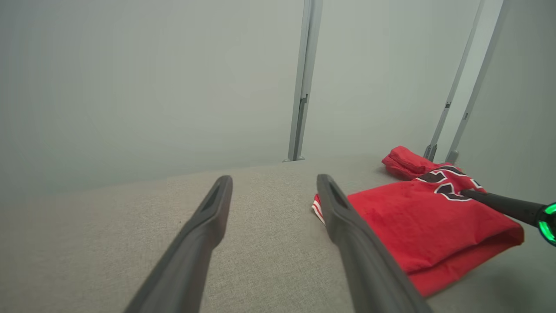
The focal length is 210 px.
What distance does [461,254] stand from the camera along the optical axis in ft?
0.779

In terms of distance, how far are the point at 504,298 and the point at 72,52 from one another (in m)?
0.887

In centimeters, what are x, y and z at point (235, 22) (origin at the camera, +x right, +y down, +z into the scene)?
(-12.0, -37.4, 60.8)

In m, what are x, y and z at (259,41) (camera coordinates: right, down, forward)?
(-0.053, -0.344, 0.663)

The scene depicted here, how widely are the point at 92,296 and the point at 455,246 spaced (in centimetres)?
37.7

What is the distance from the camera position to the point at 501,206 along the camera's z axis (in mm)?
241

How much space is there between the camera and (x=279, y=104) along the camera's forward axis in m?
0.776

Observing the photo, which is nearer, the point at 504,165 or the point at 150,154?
the point at 150,154

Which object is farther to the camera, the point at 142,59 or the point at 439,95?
the point at 439,95

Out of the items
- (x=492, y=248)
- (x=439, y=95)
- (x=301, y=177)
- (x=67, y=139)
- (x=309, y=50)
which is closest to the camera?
(x=492, y=248)

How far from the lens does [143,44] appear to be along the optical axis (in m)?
0.530

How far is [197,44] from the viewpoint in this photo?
0.587 metres

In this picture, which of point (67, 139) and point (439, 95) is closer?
point (67, 139)

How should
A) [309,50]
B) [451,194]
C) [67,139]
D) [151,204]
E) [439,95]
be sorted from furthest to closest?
[439,95], [309,50], [67,139], [151,204], [451,194]

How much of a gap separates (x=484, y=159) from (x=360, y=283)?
1.408 metres

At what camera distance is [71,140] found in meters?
0.534

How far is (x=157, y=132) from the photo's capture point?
24.62 inches

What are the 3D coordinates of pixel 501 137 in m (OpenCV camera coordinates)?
(1.053, -0.072, 0.956)

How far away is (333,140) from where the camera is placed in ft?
3.182

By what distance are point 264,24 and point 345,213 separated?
27.75 inches

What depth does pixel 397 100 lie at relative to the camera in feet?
3.388

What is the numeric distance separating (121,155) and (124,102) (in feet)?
0.508

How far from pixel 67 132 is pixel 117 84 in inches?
6.94
